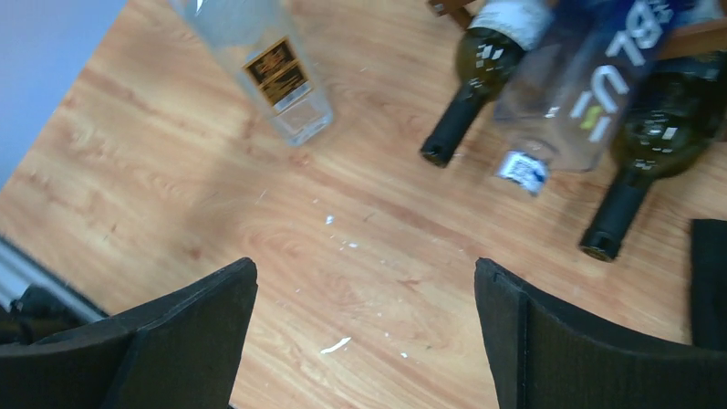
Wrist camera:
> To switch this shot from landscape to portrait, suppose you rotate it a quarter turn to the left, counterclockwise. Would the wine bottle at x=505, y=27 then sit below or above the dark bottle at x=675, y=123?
below
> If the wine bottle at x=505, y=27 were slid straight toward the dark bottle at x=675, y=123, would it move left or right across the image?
right
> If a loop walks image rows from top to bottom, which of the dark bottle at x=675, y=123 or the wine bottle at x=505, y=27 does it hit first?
the wine bottle
